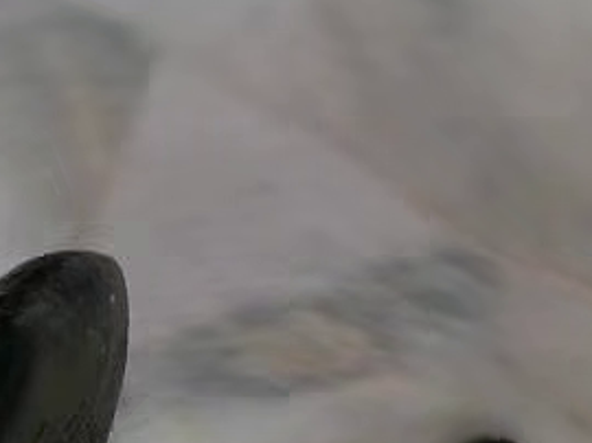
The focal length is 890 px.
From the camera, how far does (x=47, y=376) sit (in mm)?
73

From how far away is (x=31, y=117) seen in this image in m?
0.81

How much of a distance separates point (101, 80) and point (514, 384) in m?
0.45

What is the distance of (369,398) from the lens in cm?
67.6

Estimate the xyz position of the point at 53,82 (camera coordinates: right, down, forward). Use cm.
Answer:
(-22.6, -13.0, 81.6)

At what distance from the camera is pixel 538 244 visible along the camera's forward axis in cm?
68.7

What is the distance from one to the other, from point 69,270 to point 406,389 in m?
0.60

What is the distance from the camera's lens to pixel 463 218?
0.70 metres

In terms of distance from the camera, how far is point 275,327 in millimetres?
700

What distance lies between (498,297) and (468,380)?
0.222 ft

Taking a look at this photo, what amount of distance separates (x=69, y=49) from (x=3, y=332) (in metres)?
0.79

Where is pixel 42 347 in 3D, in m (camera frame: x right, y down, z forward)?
(-0.021, 0.010, 0.073)

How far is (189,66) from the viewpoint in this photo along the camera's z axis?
800 millimetres

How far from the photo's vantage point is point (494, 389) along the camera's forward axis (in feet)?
2.18

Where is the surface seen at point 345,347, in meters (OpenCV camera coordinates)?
(0.037, 0.097, 0.687)

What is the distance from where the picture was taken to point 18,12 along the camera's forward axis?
83.3cm
